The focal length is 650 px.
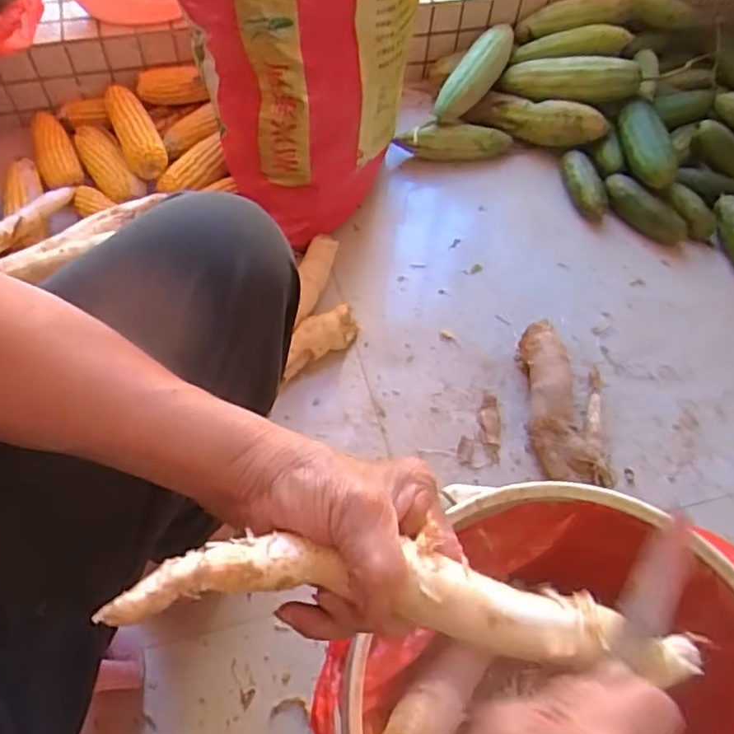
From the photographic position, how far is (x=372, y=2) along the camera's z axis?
2.402 feet

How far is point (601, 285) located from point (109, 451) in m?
0.783

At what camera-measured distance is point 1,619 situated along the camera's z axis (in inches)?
13.16

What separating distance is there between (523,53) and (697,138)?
1.046 ft

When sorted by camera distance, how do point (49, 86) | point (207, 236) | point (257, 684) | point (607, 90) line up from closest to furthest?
point (207, 236)
point (257, 684)
point (49, 86)
point (607, 90)

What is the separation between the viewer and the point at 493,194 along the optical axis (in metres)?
1.009

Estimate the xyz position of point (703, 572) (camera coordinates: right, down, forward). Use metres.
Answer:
(0.221, 0.134, 0.427)

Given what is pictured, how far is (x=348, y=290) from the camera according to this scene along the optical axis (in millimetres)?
891

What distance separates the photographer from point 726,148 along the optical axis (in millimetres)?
1028

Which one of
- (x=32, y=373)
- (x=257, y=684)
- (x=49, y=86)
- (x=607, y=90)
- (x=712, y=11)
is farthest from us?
(x=712, y=11)

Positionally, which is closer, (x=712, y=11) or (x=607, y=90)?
(x=607, y=90)

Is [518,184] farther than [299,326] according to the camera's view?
Yes

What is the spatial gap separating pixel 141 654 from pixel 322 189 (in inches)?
22.75

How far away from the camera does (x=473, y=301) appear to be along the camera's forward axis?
90.5 centimetres

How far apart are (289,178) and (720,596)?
658 millimetres

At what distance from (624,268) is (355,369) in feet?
1.414

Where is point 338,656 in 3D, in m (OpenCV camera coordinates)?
(-0.018, 0.182, 0.408)

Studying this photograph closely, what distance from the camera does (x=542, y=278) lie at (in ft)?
3.040

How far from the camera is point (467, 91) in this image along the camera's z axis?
3.395 ft

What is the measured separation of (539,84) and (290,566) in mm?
1010

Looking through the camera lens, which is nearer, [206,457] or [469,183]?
[206,457]

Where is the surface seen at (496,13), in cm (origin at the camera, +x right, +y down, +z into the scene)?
(22.3, -60.9, 111.1)

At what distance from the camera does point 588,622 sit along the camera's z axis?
28.5cm
